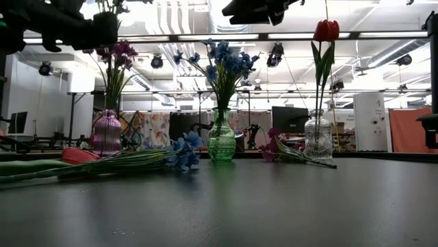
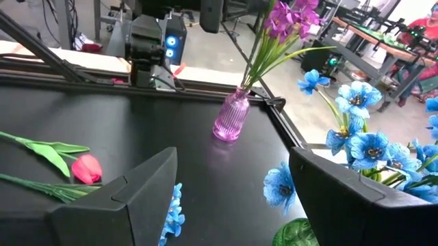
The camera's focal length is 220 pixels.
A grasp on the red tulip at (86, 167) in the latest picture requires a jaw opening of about 5 cm.
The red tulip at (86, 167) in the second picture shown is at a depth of 34 cm.
